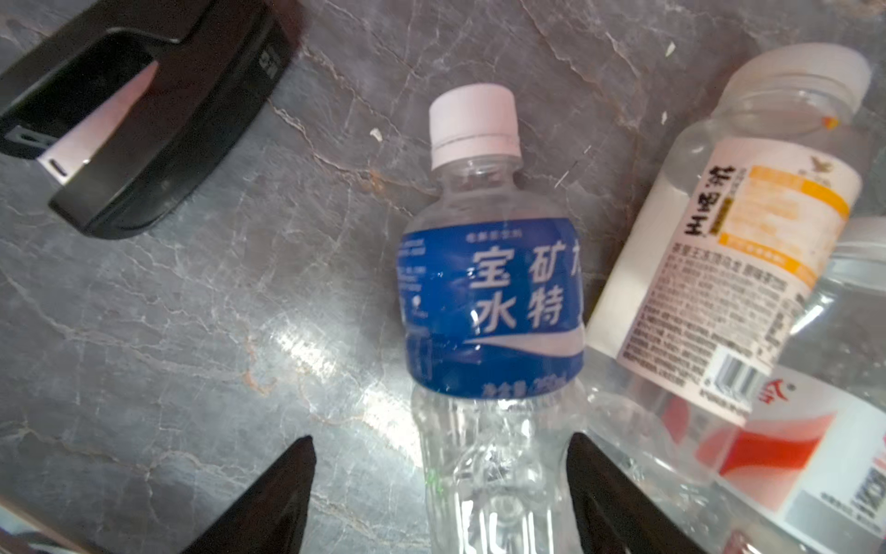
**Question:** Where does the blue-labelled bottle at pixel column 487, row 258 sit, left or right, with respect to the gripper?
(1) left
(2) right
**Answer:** (2)

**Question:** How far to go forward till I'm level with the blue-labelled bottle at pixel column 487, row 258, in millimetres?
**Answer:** 20 millimetres

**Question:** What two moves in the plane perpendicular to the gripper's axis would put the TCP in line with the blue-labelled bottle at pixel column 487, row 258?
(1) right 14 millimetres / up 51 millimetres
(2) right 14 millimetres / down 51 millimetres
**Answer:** (1)

